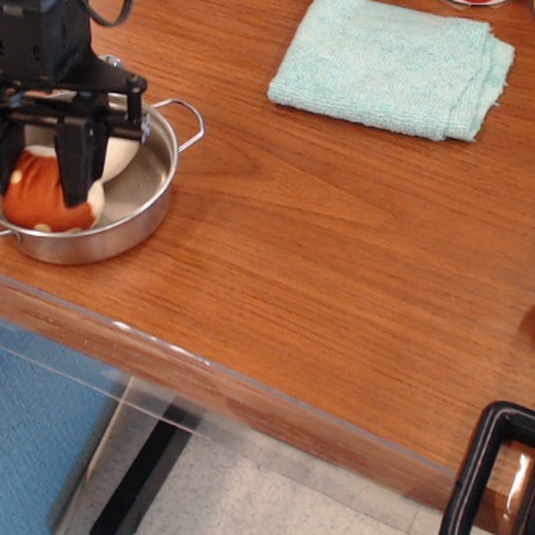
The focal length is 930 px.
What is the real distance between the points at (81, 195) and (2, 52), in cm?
7.5
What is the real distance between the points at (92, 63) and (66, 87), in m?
0.020
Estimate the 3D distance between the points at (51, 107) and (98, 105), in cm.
2.2
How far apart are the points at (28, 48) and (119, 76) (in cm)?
4.0
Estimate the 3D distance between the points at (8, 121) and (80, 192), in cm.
4.8
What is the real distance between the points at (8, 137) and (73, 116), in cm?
5.0
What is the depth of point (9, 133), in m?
0.434
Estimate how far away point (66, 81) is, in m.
0.395
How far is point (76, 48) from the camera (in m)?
0.416
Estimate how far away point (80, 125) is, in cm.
39.9
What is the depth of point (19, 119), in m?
0.417
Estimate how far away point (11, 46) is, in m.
0.388
